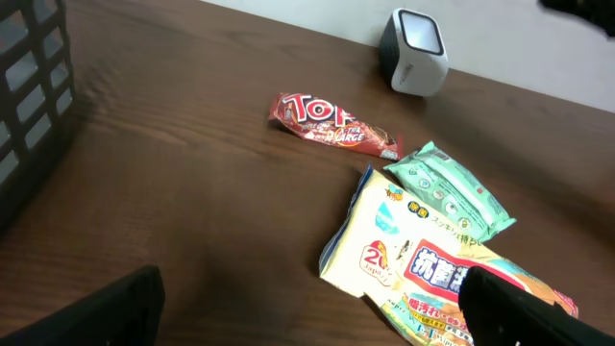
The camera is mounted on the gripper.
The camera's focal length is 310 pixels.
Based on this photo, what's the distance between the spot at (508,245) and the spot at (84,191)?
[A] 117mm
[B] 217mm
[C] 401mm
[D] 63mm
-> [C] 401mm
Straight-line distance, the spot at (213,255) to the spot at (370,133)?
[A] 115mm
[B] 64mm
[C] 376mm
[D] 208mm
-> [D] 208mm
In this picture, how far from the camera is the spot at (508,245)?
[A] 557mm
[B] 331mm
[C] 117mm
[D] 197mm
-> [B] 331mm
Not the pixel distance, the real one: how far is the spot at (470,190) from the spot at (60,275)?
[A] 211mm
[B] 77mm
[C] 127mm
[D] 350mm
-> [D] 350mm
Give me the depth of the spot at (213,255).
[A] 109mm
[B] 24mm
[C] 51mm
[D] 231mm
-> [D] 231mm
